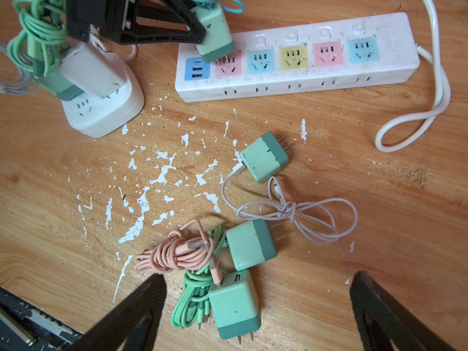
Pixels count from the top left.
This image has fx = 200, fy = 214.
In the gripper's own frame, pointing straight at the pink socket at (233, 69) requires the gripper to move up.
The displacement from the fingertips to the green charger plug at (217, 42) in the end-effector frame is 43 mm left, 107 mm up and 197 mm forward.
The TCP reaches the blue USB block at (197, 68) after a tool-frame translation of 78 mm left, 82 mm up and 231 mm forward.
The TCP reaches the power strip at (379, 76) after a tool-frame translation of 152 mm right, 74 mm up and 200 mm forward.
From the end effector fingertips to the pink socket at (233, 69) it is 238 mm.
